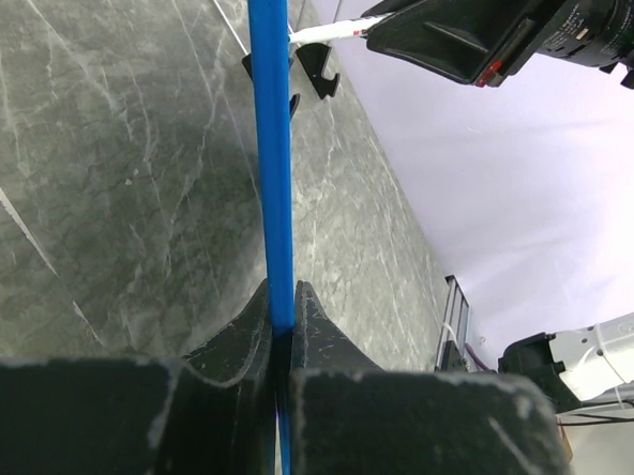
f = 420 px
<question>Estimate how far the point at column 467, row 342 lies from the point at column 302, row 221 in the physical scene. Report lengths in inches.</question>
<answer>18.4</answer>
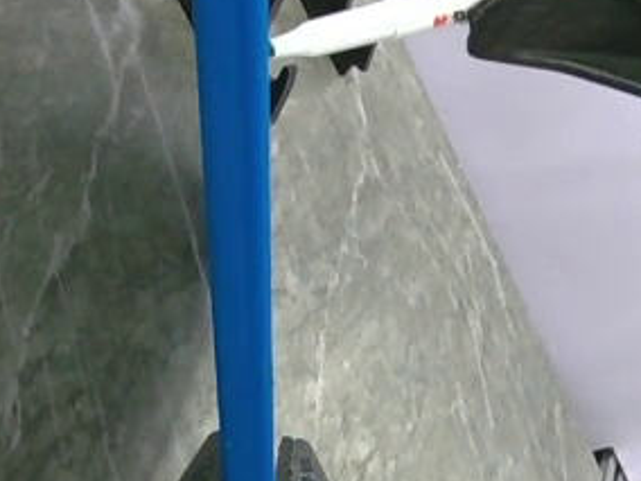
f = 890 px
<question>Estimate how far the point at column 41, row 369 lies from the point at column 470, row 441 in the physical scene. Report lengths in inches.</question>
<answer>12.8</answer>
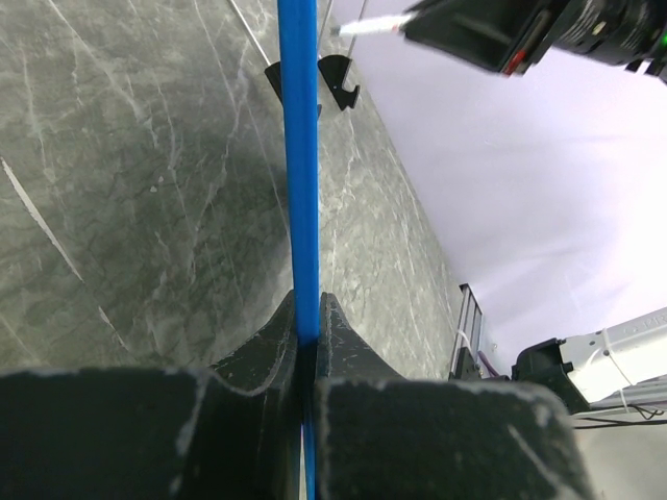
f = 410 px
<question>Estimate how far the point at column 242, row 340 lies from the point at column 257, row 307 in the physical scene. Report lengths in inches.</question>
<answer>1.2</answer>
